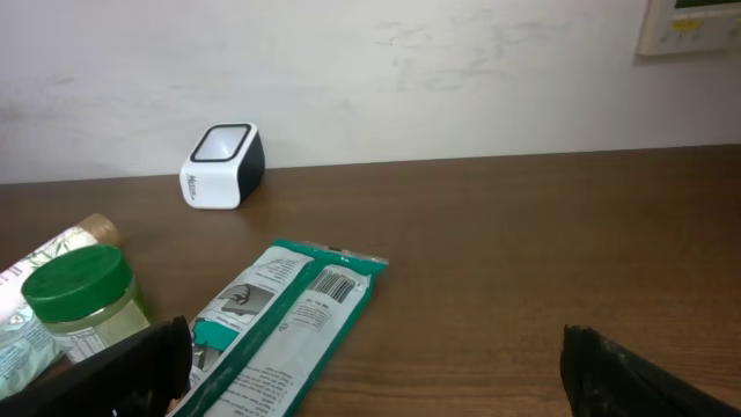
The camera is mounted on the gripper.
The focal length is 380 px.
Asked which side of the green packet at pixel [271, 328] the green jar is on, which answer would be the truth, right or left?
left
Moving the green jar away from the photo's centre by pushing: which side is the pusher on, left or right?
right
